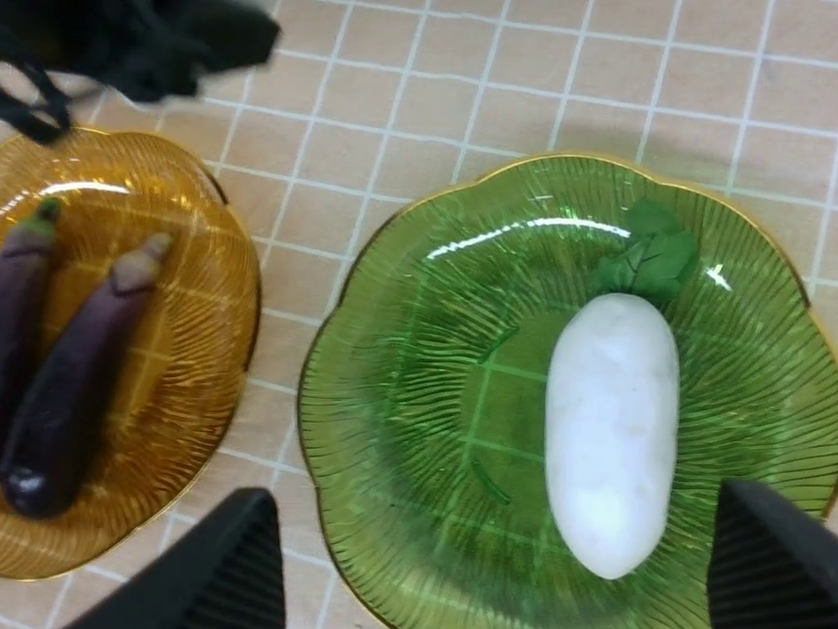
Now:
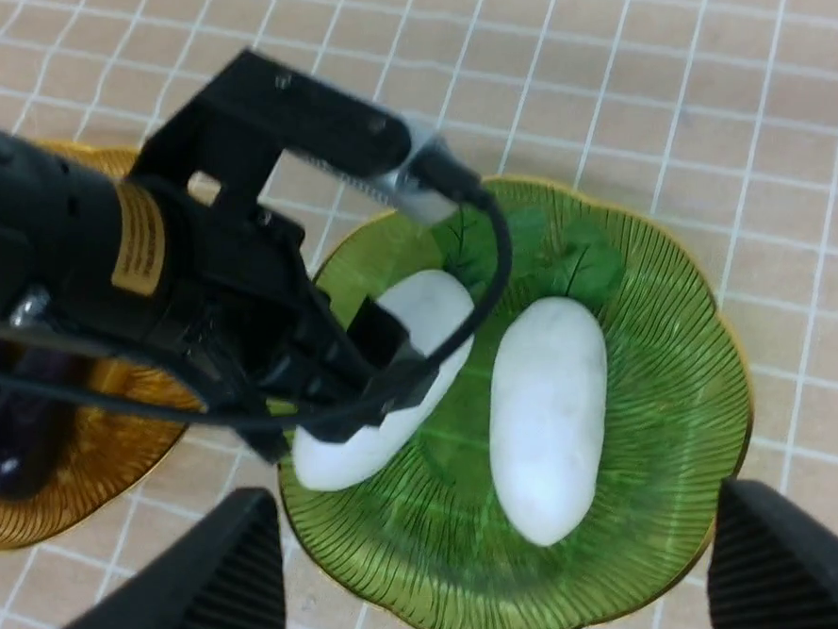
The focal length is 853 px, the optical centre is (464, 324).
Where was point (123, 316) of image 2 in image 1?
moved
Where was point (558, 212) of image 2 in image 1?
[620, 192]
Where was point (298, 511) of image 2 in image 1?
[340, 538]
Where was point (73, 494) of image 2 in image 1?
[107, 511]
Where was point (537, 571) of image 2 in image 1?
[603, 603]
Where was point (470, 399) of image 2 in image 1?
[524, 406]
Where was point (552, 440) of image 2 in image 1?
[617, 466]
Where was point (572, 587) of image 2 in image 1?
[642, 625]
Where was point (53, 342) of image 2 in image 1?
moved
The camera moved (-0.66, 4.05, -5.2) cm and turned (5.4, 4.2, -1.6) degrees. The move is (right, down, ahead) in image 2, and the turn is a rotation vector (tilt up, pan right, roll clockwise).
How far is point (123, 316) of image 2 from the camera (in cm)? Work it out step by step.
Match in image 1: it moved, so can't triangulate
Estimated depth: about 24.1 cm
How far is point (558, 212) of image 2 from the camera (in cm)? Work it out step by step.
Match in image 1: (620, 192)
Lens distortion: small
Corrected for the turn = (620, 192) rotated by (-5.4, -4.2, 1.6) degrees = (557, 278)
Disparity in y = 278 - 212 = 66 px
Pixels from centre = 278 - 324 = -46 px
Depth = (focal length * move down - pixels from centre * move ahead) / disparity = (853 * 4.05 - (-46) * (-5.2)) / 66 = (3454.65 - 239.2) / 66 = 3215.45 / 66 = 48.7 cm
